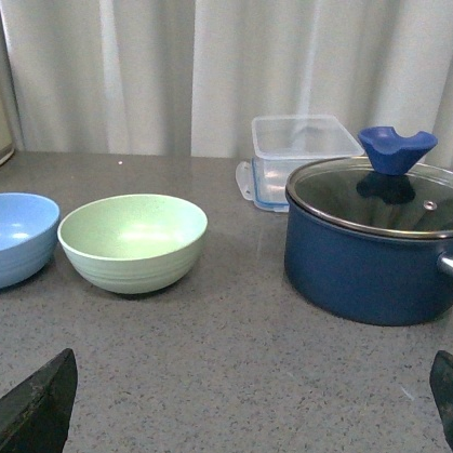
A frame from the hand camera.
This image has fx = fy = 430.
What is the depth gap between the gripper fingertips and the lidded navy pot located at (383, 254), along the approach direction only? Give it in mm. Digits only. 195
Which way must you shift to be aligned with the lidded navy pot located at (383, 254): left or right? right
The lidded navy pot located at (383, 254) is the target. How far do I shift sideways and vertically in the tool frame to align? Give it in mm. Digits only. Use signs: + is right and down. 115, 78
